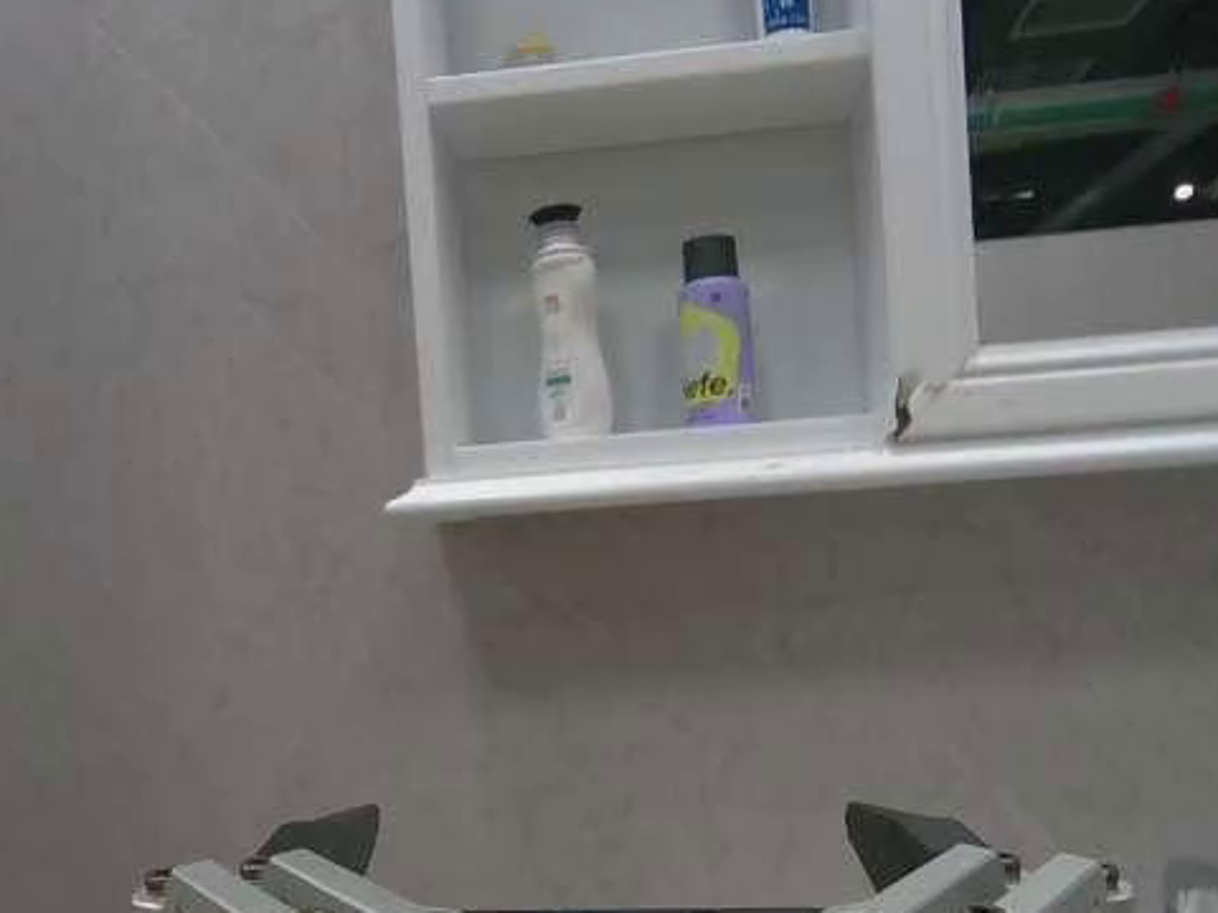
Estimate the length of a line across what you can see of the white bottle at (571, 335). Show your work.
Real span: about 14.6 cm
Opposite edges: (565, 205), (577, 438)
Span in pixels = sqrt((577 - 565)^2 + (438 - 205)^2) = 233 px
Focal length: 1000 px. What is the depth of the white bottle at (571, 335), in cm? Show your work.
Distance from the camera = focal length * real span / span in pixels = 1000 * 14.6 / 233 = 62.7 cm
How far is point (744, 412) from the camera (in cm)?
61.0
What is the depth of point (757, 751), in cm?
69.1
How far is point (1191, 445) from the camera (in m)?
0.540
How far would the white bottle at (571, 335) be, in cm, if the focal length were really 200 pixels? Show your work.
Distance from the camera = focal length * real span / span in pixels = 200 * 14.6 / 233 = 12.5 cm
